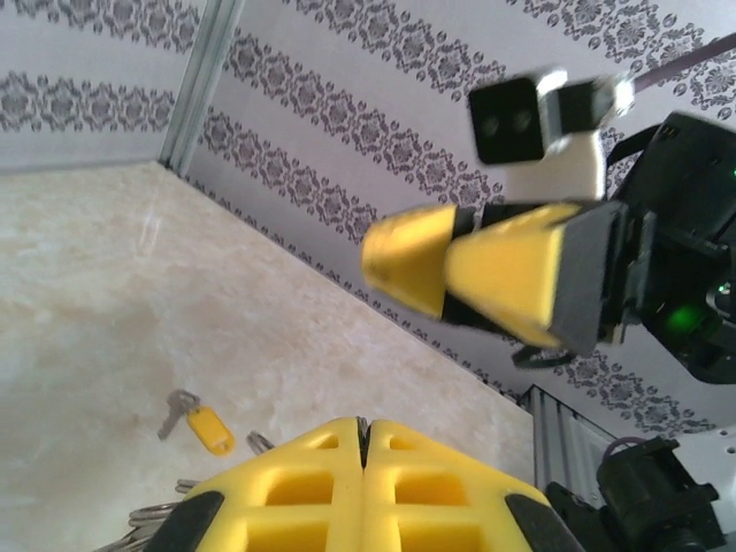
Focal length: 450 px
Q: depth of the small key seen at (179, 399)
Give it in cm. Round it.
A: 38 cm.
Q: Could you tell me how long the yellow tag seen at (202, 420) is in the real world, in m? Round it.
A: 0.05 m.
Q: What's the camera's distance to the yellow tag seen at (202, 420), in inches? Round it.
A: 15 in.
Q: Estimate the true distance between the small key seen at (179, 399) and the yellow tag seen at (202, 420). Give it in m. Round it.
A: 0.03 m.
